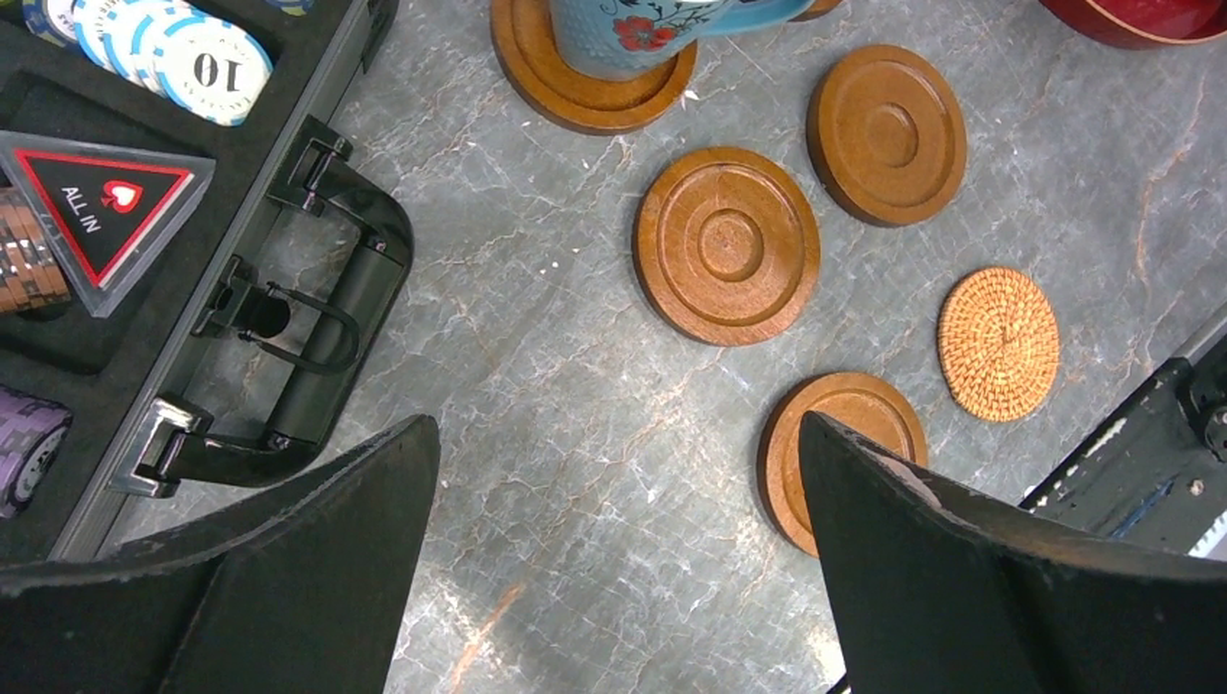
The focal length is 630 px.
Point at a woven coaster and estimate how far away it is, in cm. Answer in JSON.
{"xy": [999, 339], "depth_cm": 40.0}
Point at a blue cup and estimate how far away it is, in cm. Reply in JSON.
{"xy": [620, 36], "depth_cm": 25.6}
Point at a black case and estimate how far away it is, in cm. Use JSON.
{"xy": [113, 365], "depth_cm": 22.2}
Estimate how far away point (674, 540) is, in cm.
33.7
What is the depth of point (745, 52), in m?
0.359
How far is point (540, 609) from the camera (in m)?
0.315
